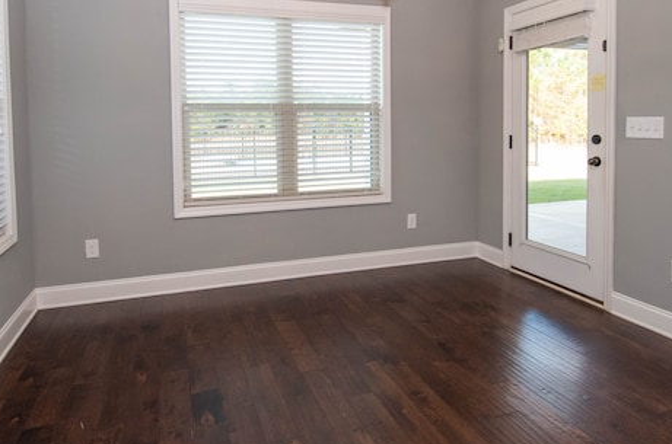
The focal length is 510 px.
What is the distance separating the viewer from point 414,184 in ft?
14.9

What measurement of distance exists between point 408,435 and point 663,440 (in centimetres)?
99

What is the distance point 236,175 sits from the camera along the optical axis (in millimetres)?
3953

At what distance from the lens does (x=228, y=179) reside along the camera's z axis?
3.94 meters

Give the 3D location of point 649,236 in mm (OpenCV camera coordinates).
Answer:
(1890, 83, 3120)

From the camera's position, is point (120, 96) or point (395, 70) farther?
point (395, 70)

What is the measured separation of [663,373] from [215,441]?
7.13 feet

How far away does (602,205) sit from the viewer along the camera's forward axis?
134 inches

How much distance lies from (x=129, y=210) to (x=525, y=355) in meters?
2.79

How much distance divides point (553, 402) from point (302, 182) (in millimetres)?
2490

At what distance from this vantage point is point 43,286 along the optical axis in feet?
11.7

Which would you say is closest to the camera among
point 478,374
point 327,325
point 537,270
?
point 478,374

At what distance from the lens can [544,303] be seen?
3594mm

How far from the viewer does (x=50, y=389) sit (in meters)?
2.46

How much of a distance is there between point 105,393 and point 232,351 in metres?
0.68

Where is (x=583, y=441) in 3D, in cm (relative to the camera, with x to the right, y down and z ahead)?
(97, 85, 206)

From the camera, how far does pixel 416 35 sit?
4.35 metres

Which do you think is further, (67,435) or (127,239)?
(127,239)

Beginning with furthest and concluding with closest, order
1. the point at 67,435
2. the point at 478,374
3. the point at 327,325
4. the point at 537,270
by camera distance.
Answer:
the point at 537,270 > the point at 327,325 > the point at 478,374 > the point at 67,435

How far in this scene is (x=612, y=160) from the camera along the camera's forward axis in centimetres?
329

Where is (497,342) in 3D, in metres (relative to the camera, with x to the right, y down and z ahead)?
(0.92, 0.68, 2.97)

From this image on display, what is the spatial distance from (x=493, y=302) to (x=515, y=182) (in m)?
1.16

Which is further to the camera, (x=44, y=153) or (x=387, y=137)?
(x=387, y=137)
